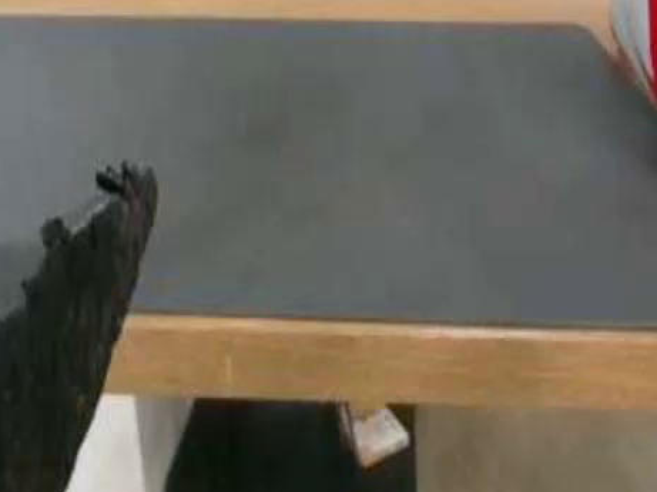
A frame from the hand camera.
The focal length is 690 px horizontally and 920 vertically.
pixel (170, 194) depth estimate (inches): 14.2
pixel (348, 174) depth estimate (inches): 14.7
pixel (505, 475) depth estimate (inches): 52.8
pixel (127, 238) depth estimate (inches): 4.7
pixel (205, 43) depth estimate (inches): 22.7
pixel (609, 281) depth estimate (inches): 11.1
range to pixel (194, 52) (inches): 21.8
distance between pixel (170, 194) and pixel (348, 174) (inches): 3.7
